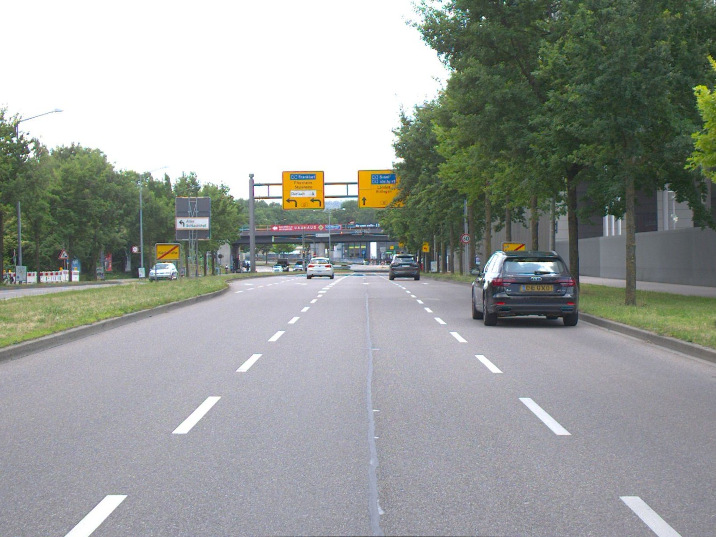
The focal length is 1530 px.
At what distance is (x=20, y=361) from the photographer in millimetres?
19078

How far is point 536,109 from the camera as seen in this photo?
139 feet

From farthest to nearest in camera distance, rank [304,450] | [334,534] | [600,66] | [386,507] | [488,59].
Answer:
[488,59], [600,66], [304,450], [386,507], [334,534]

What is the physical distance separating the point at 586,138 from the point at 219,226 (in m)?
33.3

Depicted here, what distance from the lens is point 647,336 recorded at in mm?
25589

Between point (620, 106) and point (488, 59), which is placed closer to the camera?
point (620, 106)

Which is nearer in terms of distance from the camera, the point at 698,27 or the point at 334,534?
the point at 334,534

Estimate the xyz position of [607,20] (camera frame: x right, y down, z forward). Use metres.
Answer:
(5.53, -5.45, 33.90)

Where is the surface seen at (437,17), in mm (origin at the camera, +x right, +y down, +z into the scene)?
(2248, -7056, 43307)

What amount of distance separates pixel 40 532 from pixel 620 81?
89.3 feet

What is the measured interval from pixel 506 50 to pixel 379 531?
35.0 metres

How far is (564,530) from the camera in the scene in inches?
317

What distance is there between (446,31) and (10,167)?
40.1 metres

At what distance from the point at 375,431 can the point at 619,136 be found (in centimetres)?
2359

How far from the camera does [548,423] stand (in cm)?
1300

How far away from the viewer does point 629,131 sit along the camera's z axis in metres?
34.8

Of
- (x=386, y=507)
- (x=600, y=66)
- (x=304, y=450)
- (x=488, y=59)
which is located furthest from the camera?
(x=488, y=59)

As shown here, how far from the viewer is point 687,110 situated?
34586 millimetres

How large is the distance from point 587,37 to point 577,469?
27093mm

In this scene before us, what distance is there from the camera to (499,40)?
140ft

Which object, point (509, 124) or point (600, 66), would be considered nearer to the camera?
point (600, 66)

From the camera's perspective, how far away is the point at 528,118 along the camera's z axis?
42.1 m

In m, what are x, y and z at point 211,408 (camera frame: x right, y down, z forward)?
(-1.33, 1.27, 13.98)
